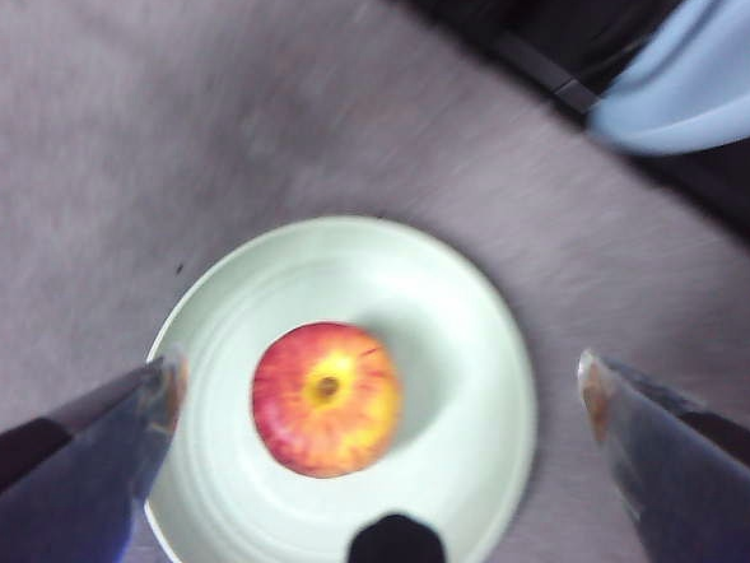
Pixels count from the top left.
From the viewpoint of this photo, the plate rack near (530, 17) is 0.350 metres away.
The side offset from the fingertips to the plate rack near (530, 17) works out to 0.088 metres right.
Centering the claw on the apple near (326, 398) means moving it 0.025 metres left and 0.072 metres down.
In the tool frame, the blue plate near (702, 80) is offset from the fingertips by 0.119 metres right, 0.055 metres up and 0.110 metres forward.
To be in line with the green plate near (465, 334), the fingertips should slide 0.043 metres right.
The along-axis distance from the fingertips to the green plate near (465, 334) works out to 0.157 metres.
Looking down the gripper's axis, the fingertips are behind the apple near (326, 398) by 0.090 metres.
